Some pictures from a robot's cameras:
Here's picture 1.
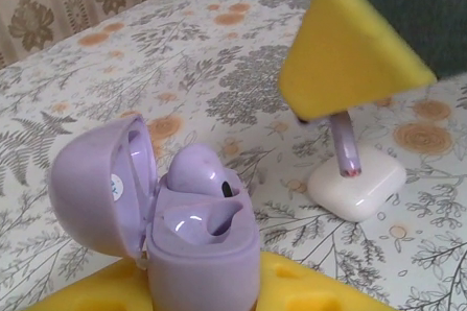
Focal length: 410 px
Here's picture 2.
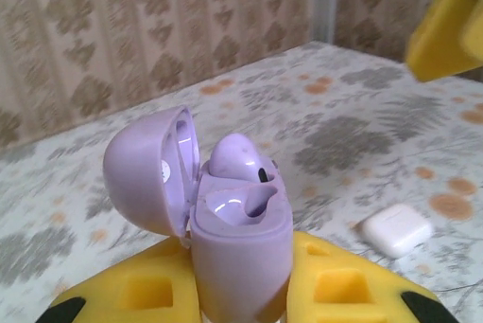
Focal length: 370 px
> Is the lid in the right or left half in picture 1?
Left.
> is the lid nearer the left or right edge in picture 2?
Left.
